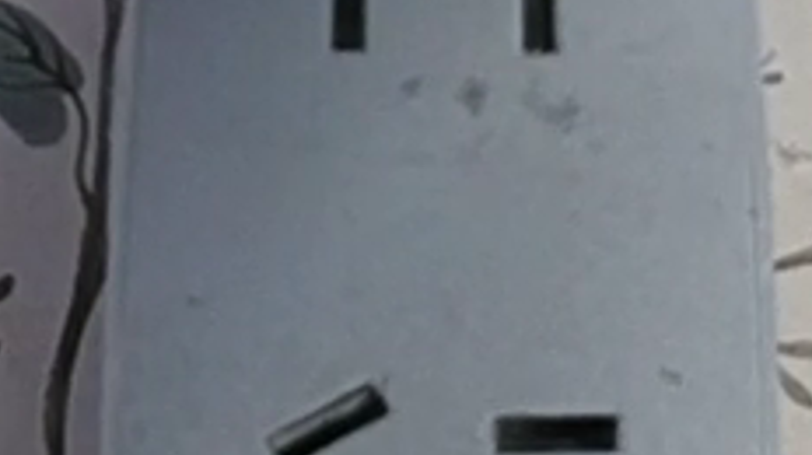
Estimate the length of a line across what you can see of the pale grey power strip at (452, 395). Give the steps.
Physical size ≈ 4.2 cm
Edge pixels: (106, 395), (771, 395)
Size in the image = 771 − 106 = 665 px
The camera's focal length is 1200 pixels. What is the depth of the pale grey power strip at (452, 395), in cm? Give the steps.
Depth = focal length × physical size / size in the image = 1200 × 4.2 / 665 = 7.6 cm
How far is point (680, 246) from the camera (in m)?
0.076
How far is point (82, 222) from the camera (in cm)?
11.9
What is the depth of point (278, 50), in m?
0.078
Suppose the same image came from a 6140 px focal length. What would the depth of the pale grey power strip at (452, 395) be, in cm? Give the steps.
Depth = focal length × physical size / size in the image = 6140 × 4.2 / 665 = 38.8 cm
